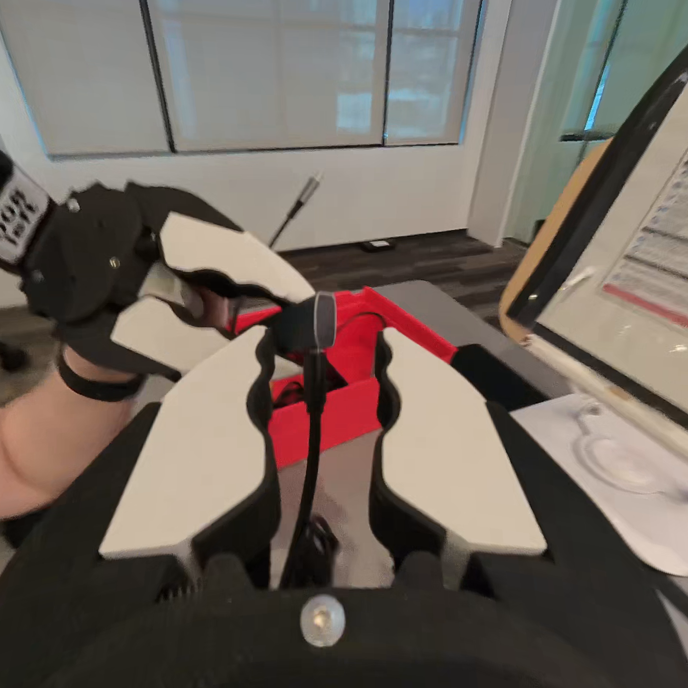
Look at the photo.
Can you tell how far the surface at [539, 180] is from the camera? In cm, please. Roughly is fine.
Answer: 330
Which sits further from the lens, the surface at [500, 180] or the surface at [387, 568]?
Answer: surface at [500, 180]
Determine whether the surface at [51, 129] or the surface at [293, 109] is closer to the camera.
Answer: surface at [51, 129]
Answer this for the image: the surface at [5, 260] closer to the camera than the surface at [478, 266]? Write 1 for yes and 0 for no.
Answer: 1
